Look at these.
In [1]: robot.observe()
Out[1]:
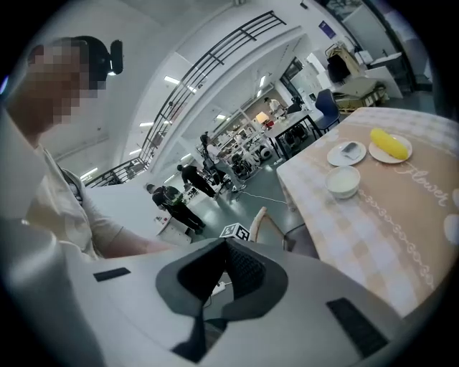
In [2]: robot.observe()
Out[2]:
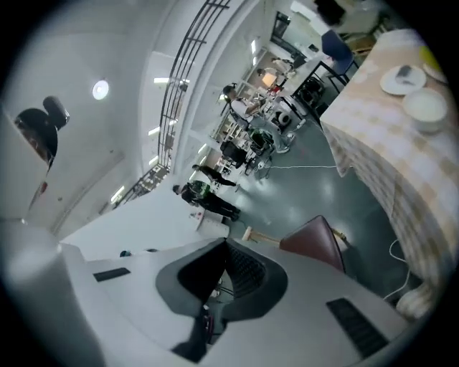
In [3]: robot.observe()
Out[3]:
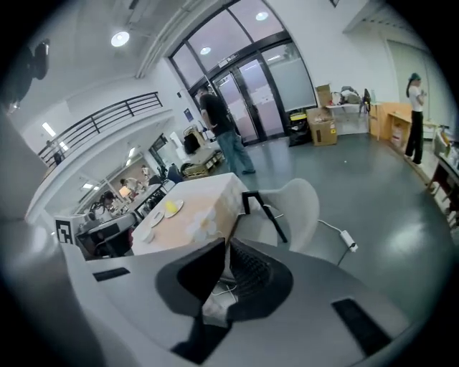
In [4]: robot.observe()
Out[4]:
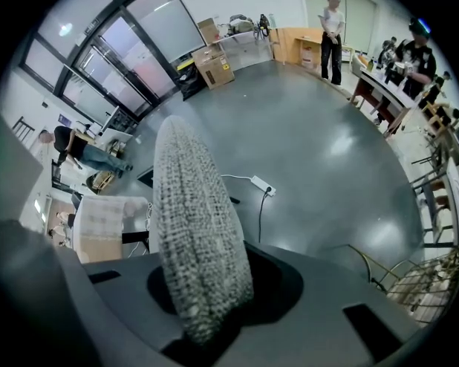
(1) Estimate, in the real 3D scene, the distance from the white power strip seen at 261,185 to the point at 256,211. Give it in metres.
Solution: 0.19 m.
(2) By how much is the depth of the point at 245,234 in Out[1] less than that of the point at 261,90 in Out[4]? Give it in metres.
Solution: 0.91 m.
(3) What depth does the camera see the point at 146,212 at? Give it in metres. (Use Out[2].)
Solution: 2.14 m.
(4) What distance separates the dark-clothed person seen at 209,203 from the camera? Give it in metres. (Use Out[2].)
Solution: 2.33 m.
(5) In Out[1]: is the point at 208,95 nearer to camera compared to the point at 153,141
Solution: Yep.
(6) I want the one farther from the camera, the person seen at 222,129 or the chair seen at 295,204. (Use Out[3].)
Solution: The person.
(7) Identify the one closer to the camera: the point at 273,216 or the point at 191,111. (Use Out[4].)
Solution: The point at 273,216.
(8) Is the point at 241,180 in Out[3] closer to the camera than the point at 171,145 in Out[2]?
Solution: Yep.
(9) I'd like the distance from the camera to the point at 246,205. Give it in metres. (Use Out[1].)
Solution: 1.99 m.
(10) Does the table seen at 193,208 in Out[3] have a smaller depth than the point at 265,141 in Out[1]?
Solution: Yep.
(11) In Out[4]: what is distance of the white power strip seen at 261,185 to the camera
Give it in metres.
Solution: 0.80 m.
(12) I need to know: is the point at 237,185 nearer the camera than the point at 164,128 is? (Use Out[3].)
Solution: Yep.
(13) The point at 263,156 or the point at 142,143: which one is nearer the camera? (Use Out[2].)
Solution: The point at 263,156.
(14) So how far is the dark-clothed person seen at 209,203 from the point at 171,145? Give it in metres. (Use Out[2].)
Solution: 3.44 m.
